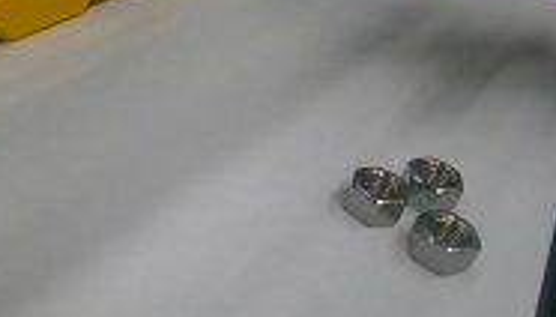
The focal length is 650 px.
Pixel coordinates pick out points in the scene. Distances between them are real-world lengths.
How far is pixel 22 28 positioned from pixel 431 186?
0.195 m

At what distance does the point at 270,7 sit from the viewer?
0.385m

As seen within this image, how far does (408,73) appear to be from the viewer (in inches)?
14.13

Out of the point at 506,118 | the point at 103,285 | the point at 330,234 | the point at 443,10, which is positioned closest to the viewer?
the point at 103,285

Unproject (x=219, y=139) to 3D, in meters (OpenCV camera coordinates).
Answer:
(-0.025, -0.008, 0.273)

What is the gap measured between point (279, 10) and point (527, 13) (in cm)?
17.9

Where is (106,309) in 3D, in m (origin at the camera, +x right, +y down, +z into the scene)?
(-0.052, 0.046, 0.191)

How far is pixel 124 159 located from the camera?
24.7 centimetres

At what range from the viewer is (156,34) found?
330 mm

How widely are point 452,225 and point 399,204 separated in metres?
0.020

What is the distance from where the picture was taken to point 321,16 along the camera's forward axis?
39.1cm

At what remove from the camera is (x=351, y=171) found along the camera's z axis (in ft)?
0.913

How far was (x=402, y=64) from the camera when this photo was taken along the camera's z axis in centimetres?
36.5

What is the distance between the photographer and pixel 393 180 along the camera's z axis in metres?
0.255

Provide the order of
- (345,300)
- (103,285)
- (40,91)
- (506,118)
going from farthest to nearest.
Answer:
(506,118) → (40,91) → (345,300) → (103,285)

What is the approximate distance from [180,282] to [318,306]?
46 mm

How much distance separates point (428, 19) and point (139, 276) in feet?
0.926

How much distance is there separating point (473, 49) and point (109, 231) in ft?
0.867

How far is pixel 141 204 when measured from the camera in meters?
0.231

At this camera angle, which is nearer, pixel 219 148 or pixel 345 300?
pixel 345 300

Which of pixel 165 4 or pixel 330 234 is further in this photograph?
pixel 165 4

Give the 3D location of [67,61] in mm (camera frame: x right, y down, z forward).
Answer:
(-98, -45, 292)

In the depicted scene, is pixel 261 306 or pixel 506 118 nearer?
pixel 261 306
